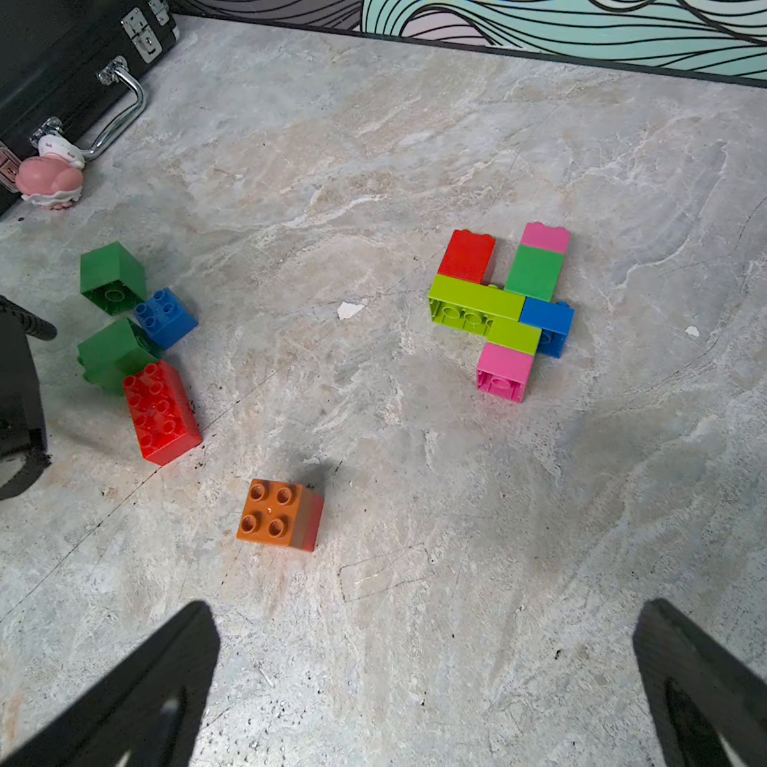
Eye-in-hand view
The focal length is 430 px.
(1) depth of the small blue brick at x=167, y=317
A: 59 cm
B: 33 cm
Solution: B
(2) depth of the red brick at x=160, y=411
A: 29 cm
B: 113 cm
C: 58 cm
Solution: A
(3) distance left right from fingers to the small blue brick at x=167, y=317?
A: 19 cm left
B: 19 cm right
Solution: A
(4) Looking at the image, how far left or right of the fingertips is the red brick at x=160, y=411?
A: 18 cm right
B: 18 cm left
Solution: B
